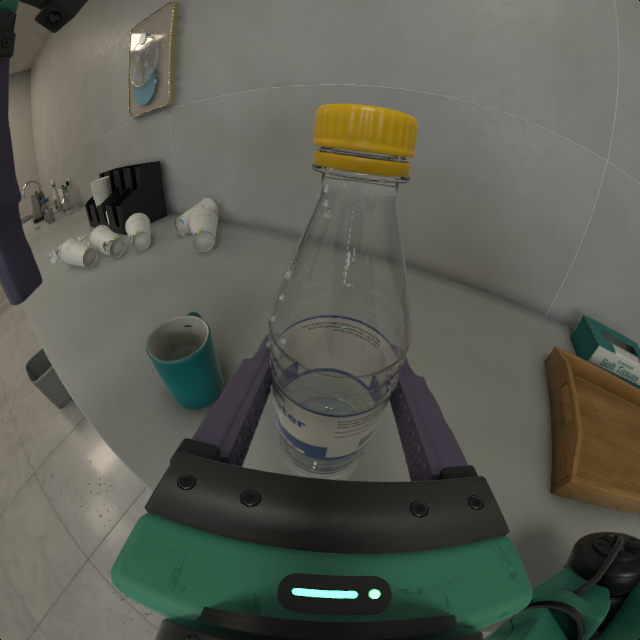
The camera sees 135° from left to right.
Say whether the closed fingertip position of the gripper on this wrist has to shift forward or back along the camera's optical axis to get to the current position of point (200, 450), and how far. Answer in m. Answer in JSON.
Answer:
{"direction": "back", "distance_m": 0.100}

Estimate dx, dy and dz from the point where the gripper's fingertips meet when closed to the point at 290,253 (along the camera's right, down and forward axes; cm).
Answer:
(-8.2, -18.5, 49.3)

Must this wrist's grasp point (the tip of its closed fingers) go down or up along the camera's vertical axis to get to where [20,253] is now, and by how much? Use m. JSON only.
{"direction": "up", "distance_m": 0.045}

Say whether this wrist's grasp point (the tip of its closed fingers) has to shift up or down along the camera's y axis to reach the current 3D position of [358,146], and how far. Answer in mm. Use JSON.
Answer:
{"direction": "up", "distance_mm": 64}

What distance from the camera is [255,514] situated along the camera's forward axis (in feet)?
0.14

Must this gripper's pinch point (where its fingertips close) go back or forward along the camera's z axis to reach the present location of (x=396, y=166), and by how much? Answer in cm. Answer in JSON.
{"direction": "back", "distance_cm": 10.3}

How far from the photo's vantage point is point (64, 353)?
347 mm

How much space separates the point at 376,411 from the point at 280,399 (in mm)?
43

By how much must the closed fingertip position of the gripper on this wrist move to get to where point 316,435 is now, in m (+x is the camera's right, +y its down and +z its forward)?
(-0.010, 0.034, -0.049)

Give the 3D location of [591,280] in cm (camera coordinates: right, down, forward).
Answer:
(65.0, -9.5, 41.5)

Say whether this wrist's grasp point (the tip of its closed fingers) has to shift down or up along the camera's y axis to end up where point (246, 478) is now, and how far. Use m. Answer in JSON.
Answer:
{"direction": "down", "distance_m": 0.016}

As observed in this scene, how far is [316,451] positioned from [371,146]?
0.13m

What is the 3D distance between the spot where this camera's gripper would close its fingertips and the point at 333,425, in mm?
63

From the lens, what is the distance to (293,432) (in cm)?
12.7

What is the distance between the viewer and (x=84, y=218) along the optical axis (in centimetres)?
102.3

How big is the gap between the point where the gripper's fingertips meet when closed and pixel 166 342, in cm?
24.6

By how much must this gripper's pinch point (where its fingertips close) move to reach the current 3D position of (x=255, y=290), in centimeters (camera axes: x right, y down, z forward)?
(-13.6, -7.8, 35.8)

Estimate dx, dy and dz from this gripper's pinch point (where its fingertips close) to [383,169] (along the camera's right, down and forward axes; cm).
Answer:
(0.8, -6.0, -10.4)

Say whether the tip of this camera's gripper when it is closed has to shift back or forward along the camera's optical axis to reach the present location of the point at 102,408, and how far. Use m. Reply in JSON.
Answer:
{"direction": "forward", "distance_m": 0.119}
